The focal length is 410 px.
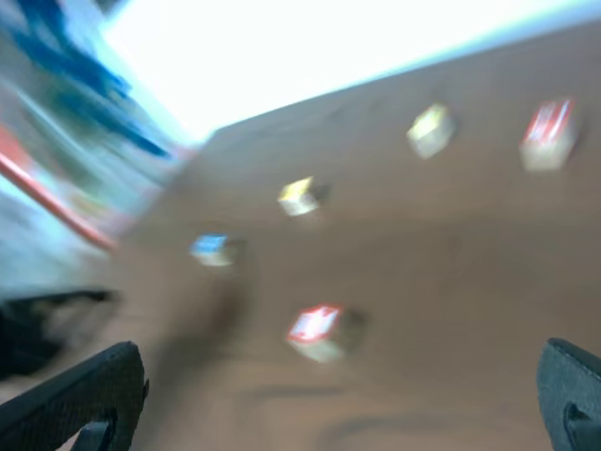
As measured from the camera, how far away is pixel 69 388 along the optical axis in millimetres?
77

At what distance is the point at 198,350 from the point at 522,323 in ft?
1.098

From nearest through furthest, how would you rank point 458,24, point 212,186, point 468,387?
point 468,387 → point 458,24 → point 212,186

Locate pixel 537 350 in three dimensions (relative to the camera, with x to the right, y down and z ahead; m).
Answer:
(0.149, 0.078, 0.242)

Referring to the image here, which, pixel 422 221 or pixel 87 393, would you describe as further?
pixel 422 221

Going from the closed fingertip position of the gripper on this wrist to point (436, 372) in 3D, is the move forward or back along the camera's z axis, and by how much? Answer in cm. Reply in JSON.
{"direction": "forward", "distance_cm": 17.9}

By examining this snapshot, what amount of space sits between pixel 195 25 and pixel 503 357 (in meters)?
0.938

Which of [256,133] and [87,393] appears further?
[256,133]

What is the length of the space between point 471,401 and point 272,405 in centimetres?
16.6

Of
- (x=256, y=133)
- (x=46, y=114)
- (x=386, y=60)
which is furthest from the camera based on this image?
(x=46, y=114)

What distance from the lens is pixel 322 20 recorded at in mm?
742

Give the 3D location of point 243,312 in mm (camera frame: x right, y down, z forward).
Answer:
(-61, 96, 455)

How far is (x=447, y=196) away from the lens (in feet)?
1.264

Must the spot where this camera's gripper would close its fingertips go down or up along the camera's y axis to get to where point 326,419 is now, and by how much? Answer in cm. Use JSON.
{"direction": "down", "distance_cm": 11.0}

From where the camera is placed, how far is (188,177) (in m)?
0.931

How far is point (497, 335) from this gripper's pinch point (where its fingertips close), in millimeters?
214

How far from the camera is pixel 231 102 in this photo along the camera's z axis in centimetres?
103.3

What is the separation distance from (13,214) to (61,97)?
317 mm

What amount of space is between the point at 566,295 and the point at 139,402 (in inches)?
10.36

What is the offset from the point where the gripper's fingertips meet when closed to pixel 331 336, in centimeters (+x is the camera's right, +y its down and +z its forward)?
(1.8, 5.6, 23.6)

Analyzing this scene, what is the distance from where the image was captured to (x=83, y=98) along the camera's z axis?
111.0cm

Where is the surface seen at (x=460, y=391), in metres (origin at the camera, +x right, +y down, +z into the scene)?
(0.104, 0.107, 0.255)

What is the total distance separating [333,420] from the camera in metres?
0.297

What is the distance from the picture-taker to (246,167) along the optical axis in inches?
29.98

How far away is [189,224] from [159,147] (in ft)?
1.984

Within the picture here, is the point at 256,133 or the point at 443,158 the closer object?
the point at 443,158

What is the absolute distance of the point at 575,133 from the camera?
334 millimetres
